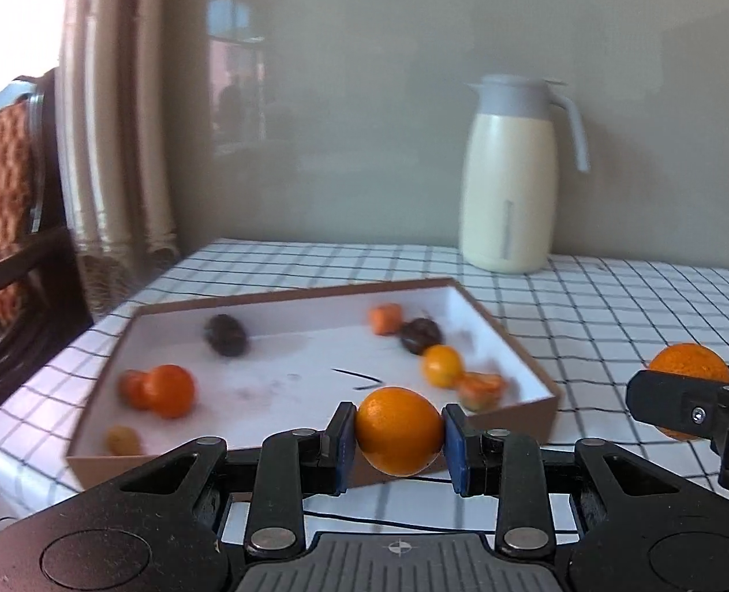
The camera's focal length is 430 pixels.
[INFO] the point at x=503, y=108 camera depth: 50 centimetres
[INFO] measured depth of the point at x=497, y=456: 10 centimetres
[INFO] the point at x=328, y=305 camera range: 43 centimetres
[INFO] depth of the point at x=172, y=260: 75 centimetres
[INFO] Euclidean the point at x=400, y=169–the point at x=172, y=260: 44 centimetres
